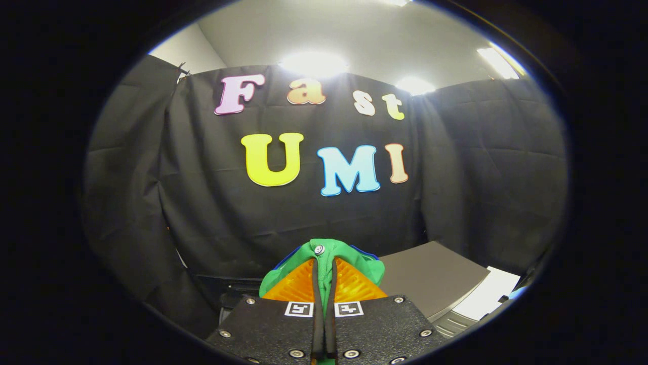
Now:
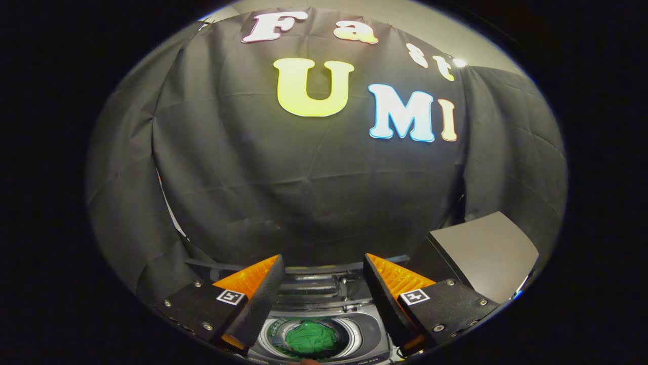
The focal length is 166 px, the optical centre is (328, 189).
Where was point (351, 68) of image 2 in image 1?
[301, 137]
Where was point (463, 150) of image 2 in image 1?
[420, 185]
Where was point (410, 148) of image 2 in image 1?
[358, 198]
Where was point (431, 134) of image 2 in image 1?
[376, 182]
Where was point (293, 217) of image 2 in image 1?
[269, 260]
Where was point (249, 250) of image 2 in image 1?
[239, 285]
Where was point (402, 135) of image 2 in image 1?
[349, 189]
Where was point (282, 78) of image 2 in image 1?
[249, 155]
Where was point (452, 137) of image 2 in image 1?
[403, 178]
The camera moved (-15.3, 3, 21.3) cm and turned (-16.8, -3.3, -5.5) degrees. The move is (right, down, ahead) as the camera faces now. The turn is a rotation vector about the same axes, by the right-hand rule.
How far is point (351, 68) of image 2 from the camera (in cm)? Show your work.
Same point in image 1: (301, 137)
Lens distortion: too large to triangulate
Depth by eye ≈ 51.4 cm
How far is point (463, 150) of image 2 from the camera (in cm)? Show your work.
Same point in image 1: (420, 185)
Lens distortion: too large to triangulate
Depth by eye ≈ 79.6 cm
